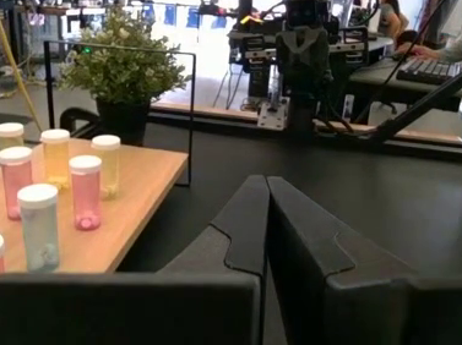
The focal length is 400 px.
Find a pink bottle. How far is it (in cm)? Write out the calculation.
Position in the image: (85, 164)
Opposite edges: (85, 155), (85, 229)
Span in pixels = 229 − 155 = 74 px
Actual span ≈ 6.4 cm
Distance = focal length × actual span / span in pixels = 400 × 6.4 / 74 = 34.6 cm
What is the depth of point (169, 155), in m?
0.50
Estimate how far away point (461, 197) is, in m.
0.56
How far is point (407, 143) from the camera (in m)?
0.76
